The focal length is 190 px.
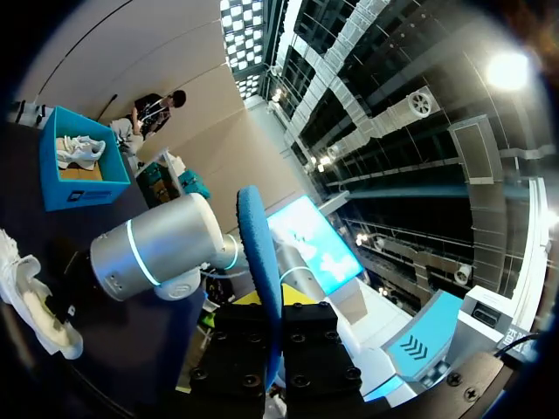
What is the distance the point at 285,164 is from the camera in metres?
2.324

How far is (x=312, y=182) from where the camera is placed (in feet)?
24.652

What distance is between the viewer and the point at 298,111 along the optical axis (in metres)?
5.582

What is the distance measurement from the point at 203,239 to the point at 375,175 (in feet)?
19.584

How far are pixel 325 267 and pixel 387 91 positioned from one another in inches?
152.61

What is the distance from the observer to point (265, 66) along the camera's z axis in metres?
5.204

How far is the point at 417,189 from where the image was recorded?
349.4 cm

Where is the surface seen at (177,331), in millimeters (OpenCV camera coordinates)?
(-389, 456, 534)

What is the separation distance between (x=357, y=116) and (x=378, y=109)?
582mm

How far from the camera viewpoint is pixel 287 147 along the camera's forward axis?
7300 millimetres

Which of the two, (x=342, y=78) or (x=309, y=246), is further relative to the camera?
(x=342, y=78)

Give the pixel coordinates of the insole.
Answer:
(260, 263)

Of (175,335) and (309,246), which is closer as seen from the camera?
(175,335)

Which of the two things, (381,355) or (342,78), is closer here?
(381,355)

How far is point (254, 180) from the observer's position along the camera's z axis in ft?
7.498

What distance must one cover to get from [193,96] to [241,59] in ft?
14.487

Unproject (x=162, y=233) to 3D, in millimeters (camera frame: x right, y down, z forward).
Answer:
(-132, 22, 180)

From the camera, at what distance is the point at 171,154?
2270 millimetres
